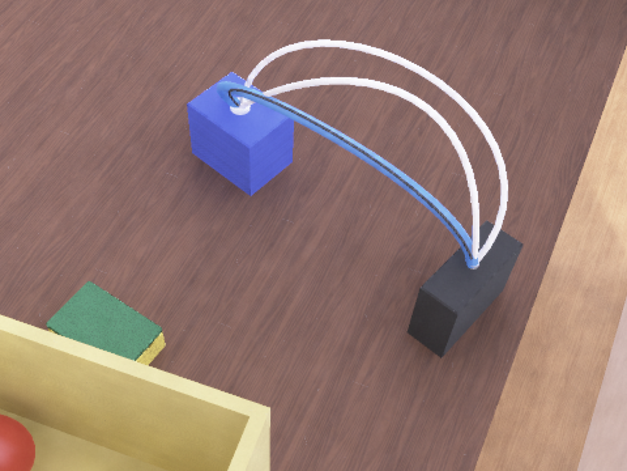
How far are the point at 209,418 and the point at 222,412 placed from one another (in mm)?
25

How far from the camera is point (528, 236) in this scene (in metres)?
1.06

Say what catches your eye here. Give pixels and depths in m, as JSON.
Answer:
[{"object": "sponge", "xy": [107, 325], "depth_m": 0.907}]

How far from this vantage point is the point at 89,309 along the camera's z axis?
91.7 centimetres

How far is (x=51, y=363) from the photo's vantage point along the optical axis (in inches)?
28.16

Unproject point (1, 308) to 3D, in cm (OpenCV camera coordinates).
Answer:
(-37.4, 8.7, 95.8)

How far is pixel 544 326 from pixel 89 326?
1.25 m

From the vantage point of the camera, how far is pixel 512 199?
1.10 meters

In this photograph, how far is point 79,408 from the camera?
788mm

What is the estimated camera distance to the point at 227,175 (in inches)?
42.72

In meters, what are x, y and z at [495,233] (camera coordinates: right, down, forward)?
(0.196, -0.002, 0.885)

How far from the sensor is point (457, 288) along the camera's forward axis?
886 millimetres

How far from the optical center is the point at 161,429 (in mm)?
755
